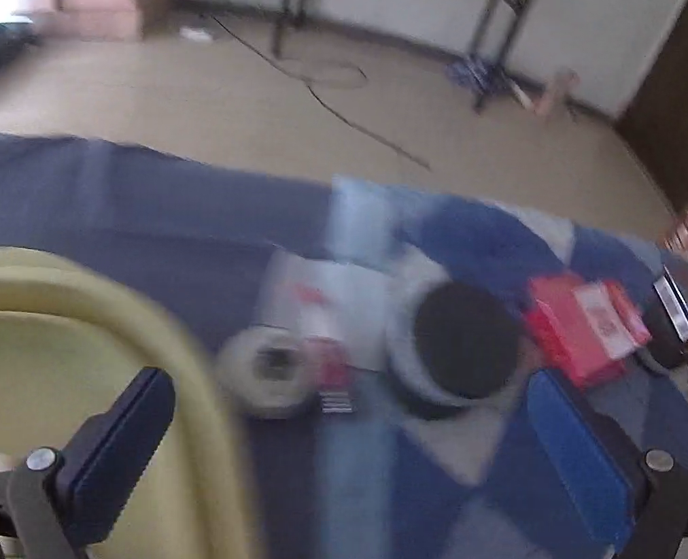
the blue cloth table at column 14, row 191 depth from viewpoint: 9 inches
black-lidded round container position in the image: column 456, row 341
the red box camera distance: 9 inches
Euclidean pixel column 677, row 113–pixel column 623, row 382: 81 inches
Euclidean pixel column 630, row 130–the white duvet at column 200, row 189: white duvet not found
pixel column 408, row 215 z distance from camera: 12 inches
